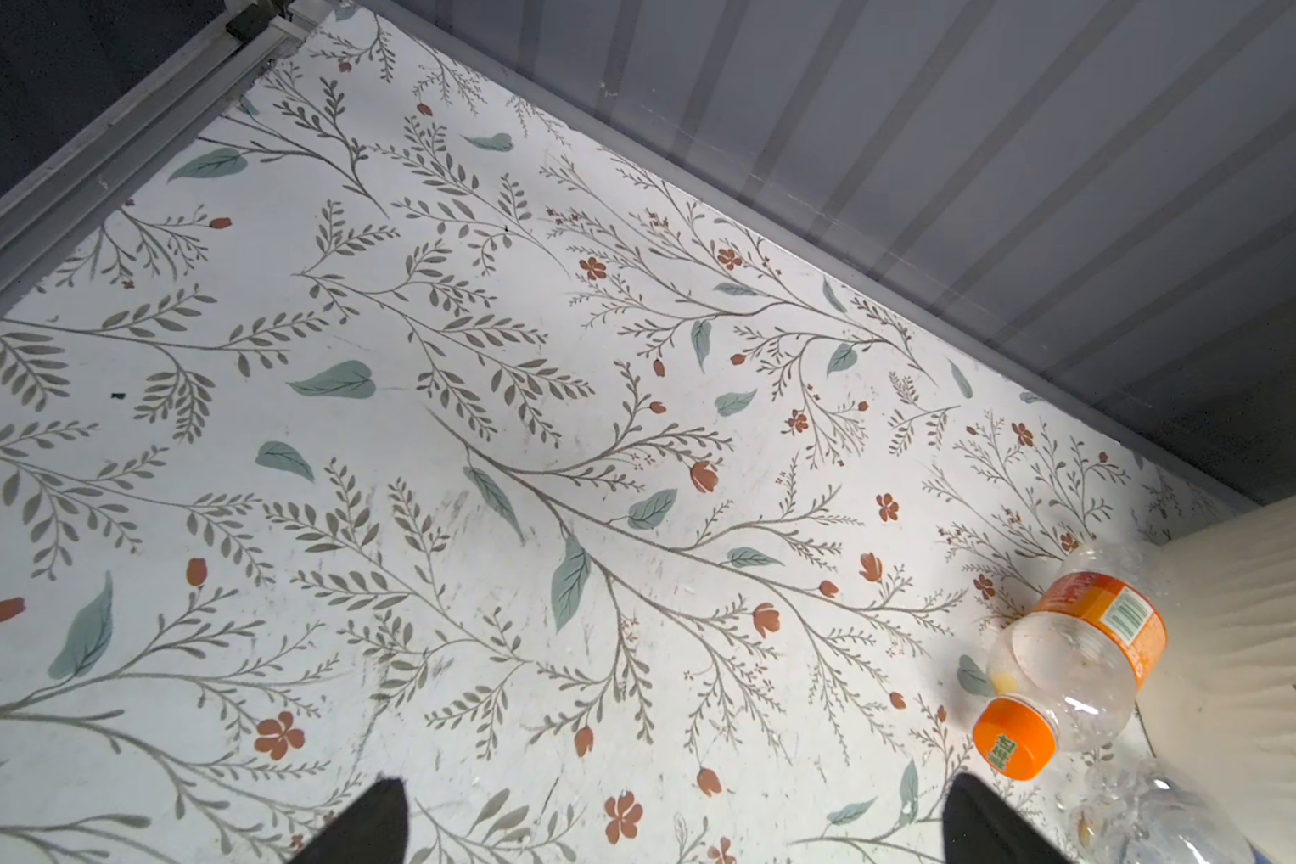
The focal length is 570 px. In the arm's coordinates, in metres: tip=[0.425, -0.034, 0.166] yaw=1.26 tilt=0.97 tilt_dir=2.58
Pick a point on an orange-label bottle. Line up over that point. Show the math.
Orange-label bottle: at (1093, 597)
Spot straight below the gripper: (535, 798)
Error right in the image: about 0.268 m
Error up in the image: about 0.084 m
Image right, in the arm's axes = (cos(yaw), sin(yaw)) = (cos(1.26), sin(1.26)) = (0.306, 0.952)
Image up, in the arm's axes = (-sin(yaw), cos(yaw)) = (-0.952, 0.306)
Move = error right * image right + error up * image up = 0.268 * (0.306, 0.952) + 0.084 * (-0.952, 0.306) = (0.002, 0.281) m
Target = tip + move = (0.425, -0.034) + (0.002, 0.281) = (0.427, 0.247) m
Length of the move = sqrt(0.002^2 + 0.281^2) = 0.281 m
Already lined up (within 0.02 m)? 0.281 >= 0.02, so no
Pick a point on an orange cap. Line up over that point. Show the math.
Orange cap: at (1014, 739)
Spot straight below the gripper: (535, 798)
Error right in the image: about 0.206 m
Error up in the image: about 0.021 m
Image right, in the arm's axes = (cos(yaw), sin(yaw)) = (cos(1.26), sin(1.26)) = (0.306, 0.952)
Image up, in the arm's axes = (-sin(yaw), cos(yaw)) = (-0.952, 0.306)
Move = error right * image right + error up * image up = 0.206 * (0.306, 0.952) + 0.021 * (-0.952, 0.306) = (0.043, 0.203) m
Target = tip + move = (0.425, -0.034) + (0.043, 0.203) = (0.468, 0.169) m
Length of the move = sqrt(0.043^2 + 0.203^2) = 0.208 m
Already lined up (within 0.02 m)? 0.208 >= 0.02, so no
